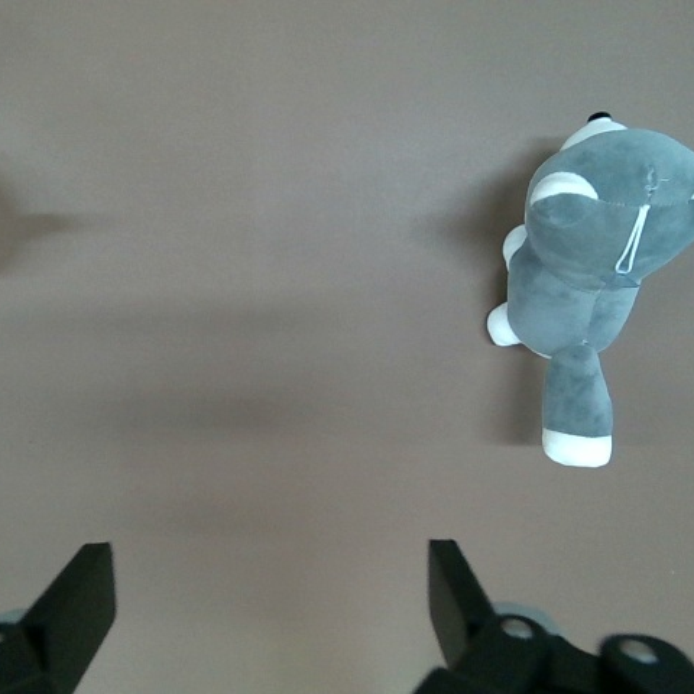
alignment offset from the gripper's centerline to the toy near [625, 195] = right by 21.7 cm / up by 13.5 cm
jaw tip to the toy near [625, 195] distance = 33.0 cm
